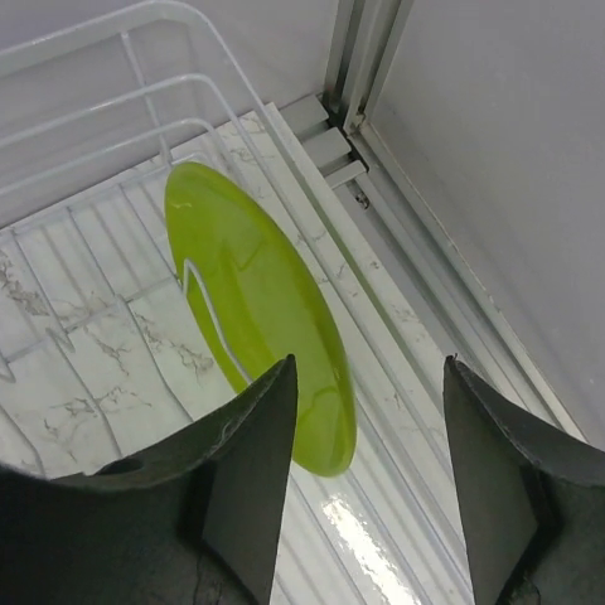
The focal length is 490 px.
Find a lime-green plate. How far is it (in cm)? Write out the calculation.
Location: (272, 314)
Opposite edges: (178, 167), (353, 448)
Apparent span = sqrt((353 - 178)**2 + (448 - 167)**2) = 331 px
Actual span ~ 13.0 cm
Depth = focal length * actual span / apparent span = 490 * 13.0 / 331 = 19.2 cm
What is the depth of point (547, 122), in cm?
23.8
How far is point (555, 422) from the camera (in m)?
0.364
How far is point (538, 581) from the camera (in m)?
0.068
